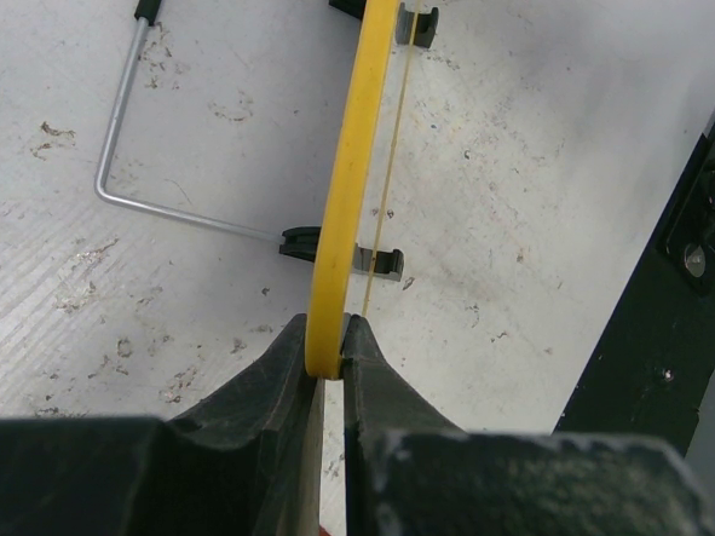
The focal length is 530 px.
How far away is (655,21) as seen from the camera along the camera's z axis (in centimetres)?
47.6

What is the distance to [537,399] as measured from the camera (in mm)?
366

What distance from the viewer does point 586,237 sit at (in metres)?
0.405

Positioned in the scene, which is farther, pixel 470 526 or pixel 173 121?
pixel 173 121

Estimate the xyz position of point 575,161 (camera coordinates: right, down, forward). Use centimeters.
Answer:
(17.0, -8.3, 40.9)

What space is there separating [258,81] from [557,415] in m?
0.300

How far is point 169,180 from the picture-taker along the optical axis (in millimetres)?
267

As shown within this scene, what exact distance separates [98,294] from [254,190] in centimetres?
9.6

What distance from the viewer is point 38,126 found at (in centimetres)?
24.2

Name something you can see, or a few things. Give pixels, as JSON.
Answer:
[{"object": "wire stand", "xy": [115, 124]}]

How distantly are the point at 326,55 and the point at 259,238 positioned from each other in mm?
122

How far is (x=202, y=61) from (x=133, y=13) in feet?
0.131

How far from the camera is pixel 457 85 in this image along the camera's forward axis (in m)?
0.362

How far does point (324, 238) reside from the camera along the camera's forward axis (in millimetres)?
90

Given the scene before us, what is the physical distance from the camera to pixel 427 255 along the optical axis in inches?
13.24

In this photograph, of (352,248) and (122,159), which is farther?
(122,159)

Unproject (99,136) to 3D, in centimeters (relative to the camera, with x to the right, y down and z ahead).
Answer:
(-12.7, -6.5, 25.4)
